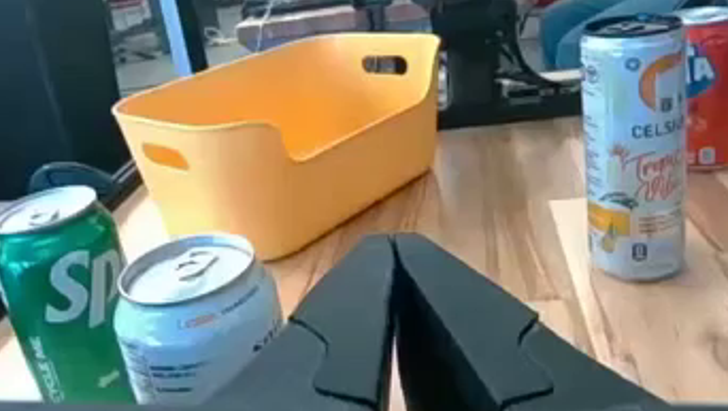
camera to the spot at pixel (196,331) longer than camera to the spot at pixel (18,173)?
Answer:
No
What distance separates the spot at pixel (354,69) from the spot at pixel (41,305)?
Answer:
Somewhere around 0.430 m.
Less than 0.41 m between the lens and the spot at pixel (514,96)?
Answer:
No
